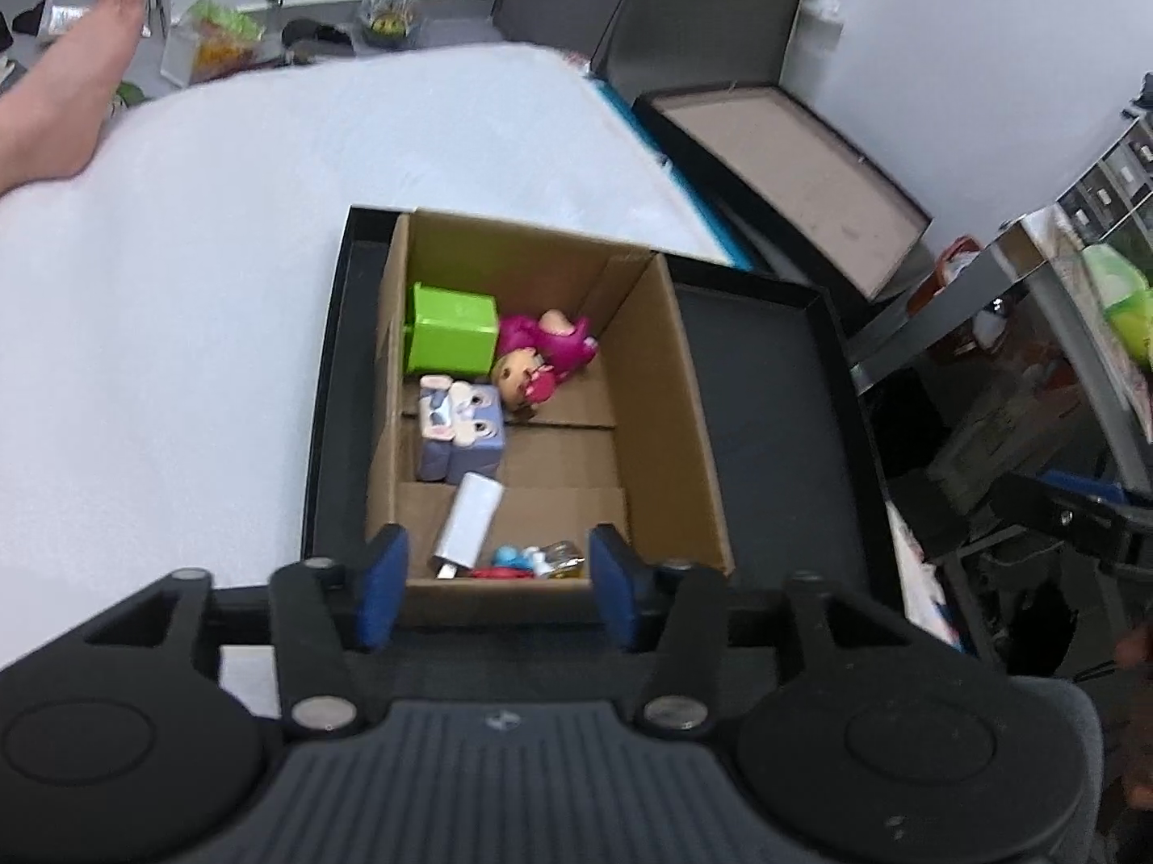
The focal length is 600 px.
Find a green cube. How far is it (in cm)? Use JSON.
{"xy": [455, 327], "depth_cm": 34.5}
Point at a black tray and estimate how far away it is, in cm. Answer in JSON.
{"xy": [782, 415], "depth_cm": 46.1}
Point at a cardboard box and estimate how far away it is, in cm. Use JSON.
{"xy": [617, 448], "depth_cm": 38.9}
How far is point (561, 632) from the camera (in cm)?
33.2
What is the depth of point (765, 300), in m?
0.52
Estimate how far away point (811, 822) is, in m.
0.04
